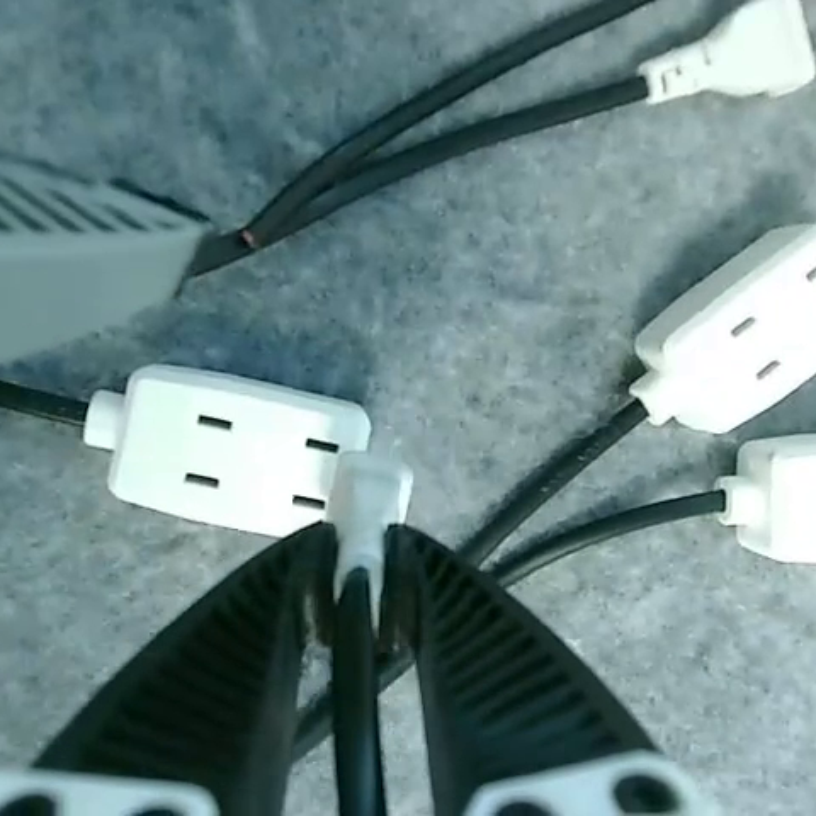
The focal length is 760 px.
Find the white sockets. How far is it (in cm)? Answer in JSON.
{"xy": [757, 325], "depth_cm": 17.9}
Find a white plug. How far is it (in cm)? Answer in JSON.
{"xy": [369, 497], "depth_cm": 14.0}
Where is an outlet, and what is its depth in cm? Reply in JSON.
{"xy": [223, 446], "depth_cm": 16.1}
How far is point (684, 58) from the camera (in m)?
0.185
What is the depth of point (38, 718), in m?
0.173
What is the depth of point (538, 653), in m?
0.098
